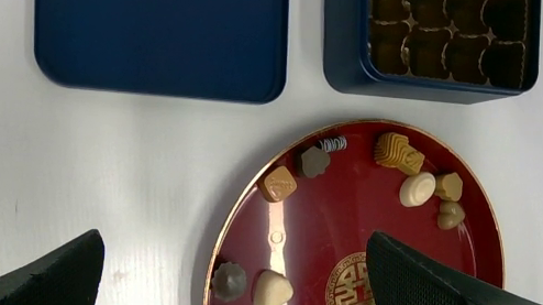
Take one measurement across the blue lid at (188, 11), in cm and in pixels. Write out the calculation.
Actual span ≈ 19.1 cm
Opposite edges: (35, 8), (287, 14)
Span in pixels = √((287 − 35)² + (14 − 8)²) = 252 px
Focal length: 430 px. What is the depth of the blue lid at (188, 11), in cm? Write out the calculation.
Depth = focal length × actual span / span in pixels = 430 × 19.1 / 252 = 32.6 cm
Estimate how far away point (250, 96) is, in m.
0.350
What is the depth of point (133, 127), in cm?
32.1
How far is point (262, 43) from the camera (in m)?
0.352
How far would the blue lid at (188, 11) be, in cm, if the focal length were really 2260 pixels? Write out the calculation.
Depth = focal length × actual span / span in pixels = 2260 × 19.1 / 252 = 171.3 cm
